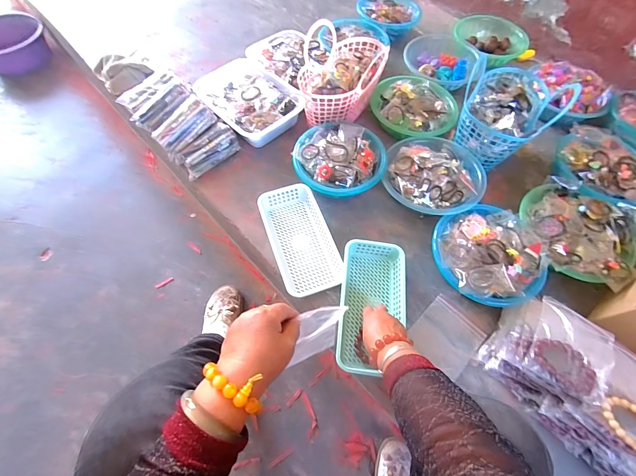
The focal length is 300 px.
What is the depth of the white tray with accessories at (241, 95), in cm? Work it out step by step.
Edges: (217, 68), (287, 130)
Physical span ≈ 26.8 cm
Apparent span = √((287 − 217)² + (130 − 68)²) = 94 px
Depth = focal length × physical span ÷ apparent span = 300 × 26.8 ÷ 94 = 85.5 cm
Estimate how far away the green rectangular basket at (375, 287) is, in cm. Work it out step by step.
Edges: (379, 241), (367, 375)
Physical span ≈ 27.7 cm
Apparent span = √((379 − 367)² + (375 − 241)²) = 135 px
Depth = focal length × physical span ÷ apparent span = 300 × 27.7 ÷ 135 = 61.6 cm
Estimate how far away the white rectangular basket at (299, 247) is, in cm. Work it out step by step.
Edges: (282, 187), (320, 292)
Physical span ≈ 25.5 cm
Apparent span = √((320 − 282)² + (292 − 187)²) = 112 px
Depth = focal length × physical span ÷ apparent span = 300 × 25.5 ÷ 112 = 68.3 cm
